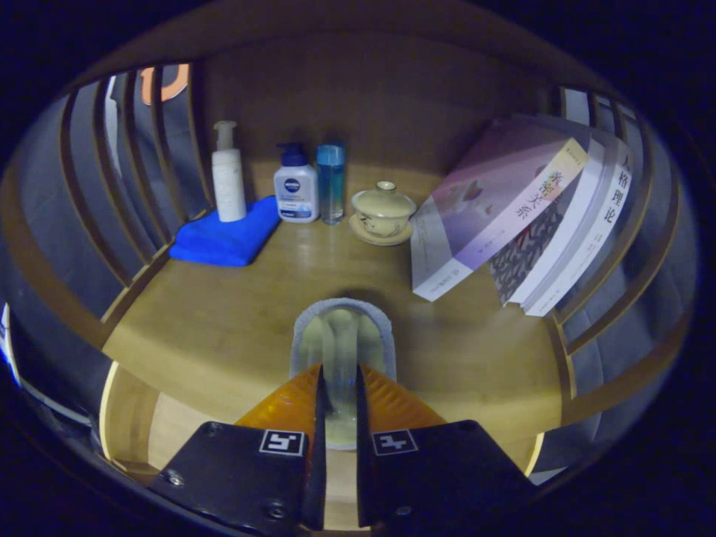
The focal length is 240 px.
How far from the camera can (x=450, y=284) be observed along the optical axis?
0.22 m

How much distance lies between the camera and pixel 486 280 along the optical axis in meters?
0.27

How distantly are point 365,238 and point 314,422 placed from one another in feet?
0.83

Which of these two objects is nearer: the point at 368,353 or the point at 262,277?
the point at 368,353

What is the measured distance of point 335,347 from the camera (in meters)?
0.14

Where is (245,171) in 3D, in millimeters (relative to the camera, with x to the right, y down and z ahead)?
(-179, -181, 328)

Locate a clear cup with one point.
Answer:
[342,339]

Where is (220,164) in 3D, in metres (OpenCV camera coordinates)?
(-0.196, -0.175, 0.274)

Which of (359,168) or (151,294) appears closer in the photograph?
(151,294)

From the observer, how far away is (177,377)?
0.479 ft

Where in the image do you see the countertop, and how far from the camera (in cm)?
(218, 321), 20.1 cm

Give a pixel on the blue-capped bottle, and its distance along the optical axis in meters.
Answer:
(296,190), 0.297 meters

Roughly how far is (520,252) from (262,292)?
0.941 ft

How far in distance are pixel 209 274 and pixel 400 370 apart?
23.9 cm

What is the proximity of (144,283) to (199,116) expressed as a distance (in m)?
0.31

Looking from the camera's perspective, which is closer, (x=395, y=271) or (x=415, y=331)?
(x=415, y=331)

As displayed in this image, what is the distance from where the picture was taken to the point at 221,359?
171 millimetres

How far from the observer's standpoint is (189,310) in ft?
0.67

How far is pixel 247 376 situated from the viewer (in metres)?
0.17

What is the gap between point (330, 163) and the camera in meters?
0.27
